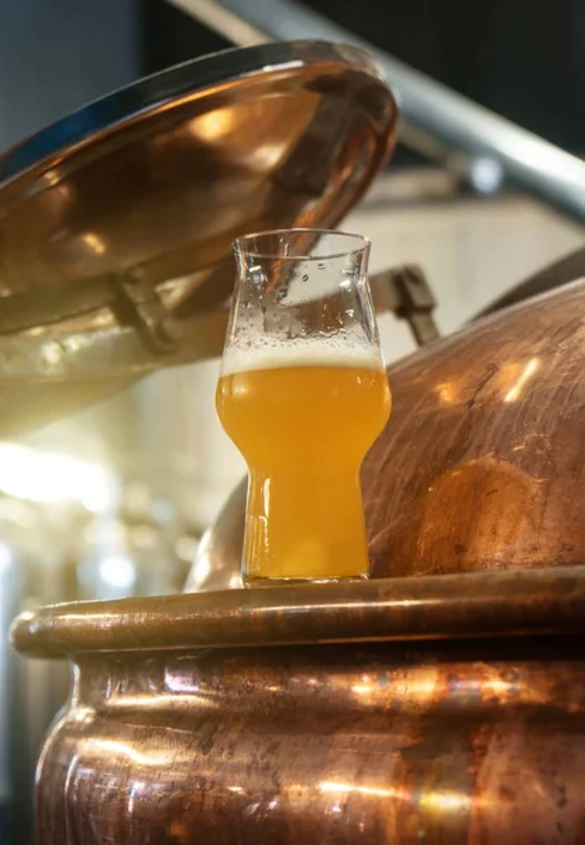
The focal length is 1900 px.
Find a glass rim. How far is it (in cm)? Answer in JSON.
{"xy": [299, 230], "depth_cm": 86.5}
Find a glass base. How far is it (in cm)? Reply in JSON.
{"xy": [300, 580], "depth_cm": 83.9}
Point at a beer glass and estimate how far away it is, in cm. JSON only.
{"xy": [302, 402], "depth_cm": 85.6}
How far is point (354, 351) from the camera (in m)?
0.867
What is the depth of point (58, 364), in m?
1.070
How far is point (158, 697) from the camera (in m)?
0.817
